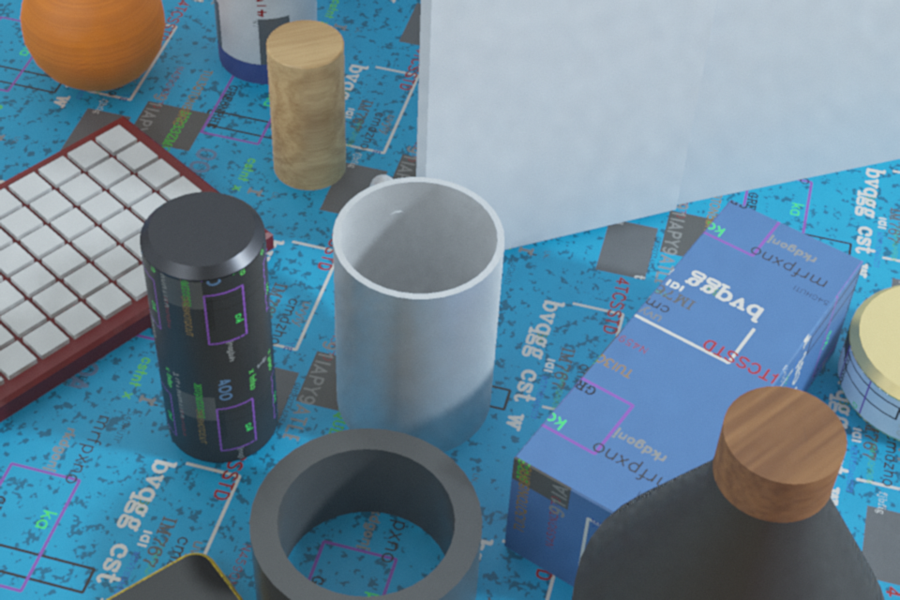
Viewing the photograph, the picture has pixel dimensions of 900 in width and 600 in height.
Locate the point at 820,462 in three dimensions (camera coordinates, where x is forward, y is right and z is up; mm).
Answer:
(381, 89, -39)

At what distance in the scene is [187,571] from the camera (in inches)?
27.88

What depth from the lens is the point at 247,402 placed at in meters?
0.729

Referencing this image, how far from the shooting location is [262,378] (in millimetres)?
728

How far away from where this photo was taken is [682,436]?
69.3cm

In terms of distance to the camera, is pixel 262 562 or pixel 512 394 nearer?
pixel 262 562

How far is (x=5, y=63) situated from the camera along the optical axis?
37.51 inches

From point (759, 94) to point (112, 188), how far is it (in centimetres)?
35.0

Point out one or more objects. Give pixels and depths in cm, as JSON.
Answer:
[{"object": "mug", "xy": [416, 337], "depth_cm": 70.2}, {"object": "box", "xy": [679, 378], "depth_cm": 71.5}]

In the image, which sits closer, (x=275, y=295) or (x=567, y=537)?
(x=567, y=537)

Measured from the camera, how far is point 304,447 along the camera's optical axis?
70.7 cm

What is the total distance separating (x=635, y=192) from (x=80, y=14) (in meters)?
0.321

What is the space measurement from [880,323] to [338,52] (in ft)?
1.012

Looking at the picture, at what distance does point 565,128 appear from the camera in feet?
2.649

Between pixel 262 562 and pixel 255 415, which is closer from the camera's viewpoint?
pixel 262 562

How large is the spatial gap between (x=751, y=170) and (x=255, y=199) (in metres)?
0.276

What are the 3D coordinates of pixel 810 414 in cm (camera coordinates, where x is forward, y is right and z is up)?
(39.1, 8.8, -2.8)

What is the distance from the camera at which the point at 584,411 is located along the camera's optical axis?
27.58 inches
